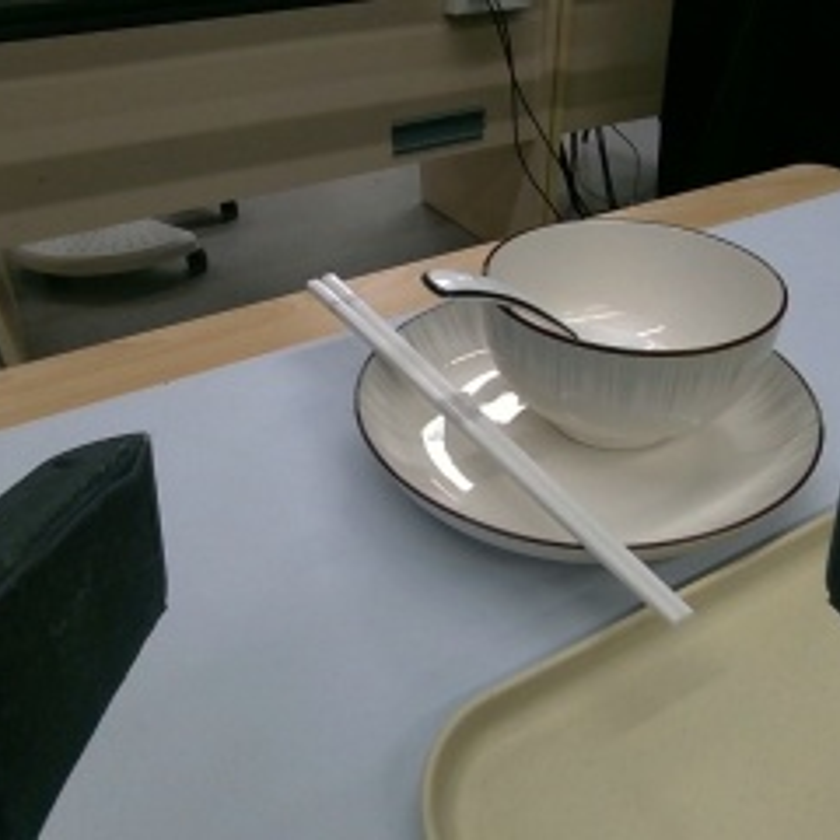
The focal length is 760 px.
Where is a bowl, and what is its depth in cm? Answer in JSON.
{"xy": [670, 302], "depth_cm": 32.6}
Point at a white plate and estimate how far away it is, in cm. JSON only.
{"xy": [677, 491], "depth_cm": 28.8}
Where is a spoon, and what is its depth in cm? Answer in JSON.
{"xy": [456, 285], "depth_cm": 25.7}
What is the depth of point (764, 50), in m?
1.136
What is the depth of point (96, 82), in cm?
115.9
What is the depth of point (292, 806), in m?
0.204
